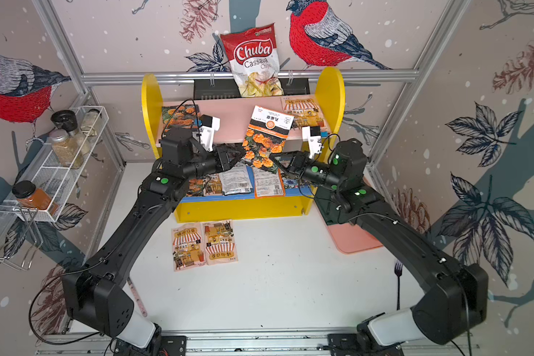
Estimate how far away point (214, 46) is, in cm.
91.1
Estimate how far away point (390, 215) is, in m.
0.531
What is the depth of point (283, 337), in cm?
77.9
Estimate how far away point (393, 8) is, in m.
0.801
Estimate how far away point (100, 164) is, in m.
1.132
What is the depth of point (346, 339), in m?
0.754
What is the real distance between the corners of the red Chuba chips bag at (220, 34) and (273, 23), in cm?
17.8
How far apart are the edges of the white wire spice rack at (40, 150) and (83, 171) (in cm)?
12.5
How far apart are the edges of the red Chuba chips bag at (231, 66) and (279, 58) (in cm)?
16.3
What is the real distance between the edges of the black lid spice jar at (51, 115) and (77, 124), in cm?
7.7
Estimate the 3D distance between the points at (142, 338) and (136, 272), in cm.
31.3
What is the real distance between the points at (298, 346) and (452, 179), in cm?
69.7
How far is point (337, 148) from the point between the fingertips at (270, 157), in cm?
18.5
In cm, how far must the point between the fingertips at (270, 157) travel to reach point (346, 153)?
20.4
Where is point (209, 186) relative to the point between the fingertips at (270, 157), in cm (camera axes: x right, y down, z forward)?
-18.5, 8.1, 23.3
